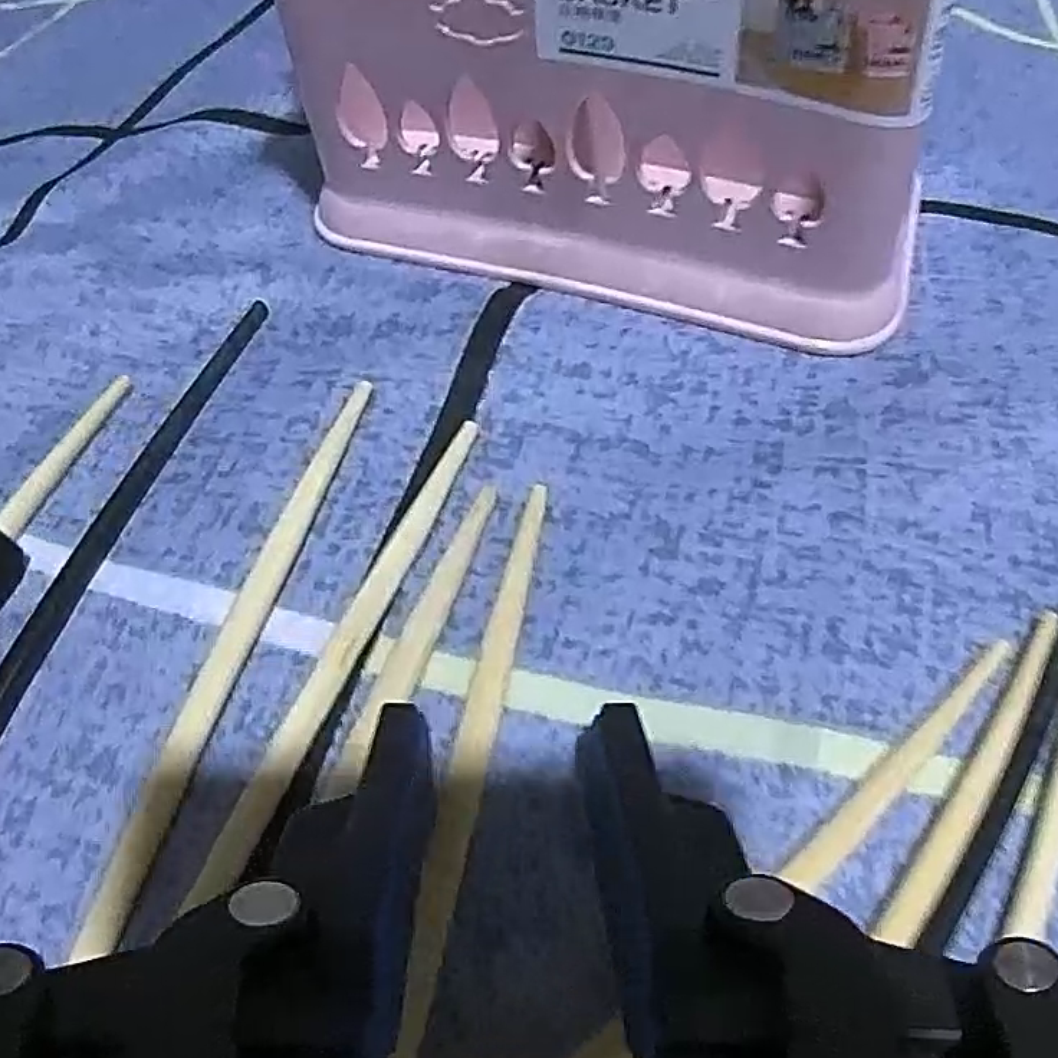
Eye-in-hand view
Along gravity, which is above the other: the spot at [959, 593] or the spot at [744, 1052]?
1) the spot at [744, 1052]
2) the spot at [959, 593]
1
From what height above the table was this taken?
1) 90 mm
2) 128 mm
2
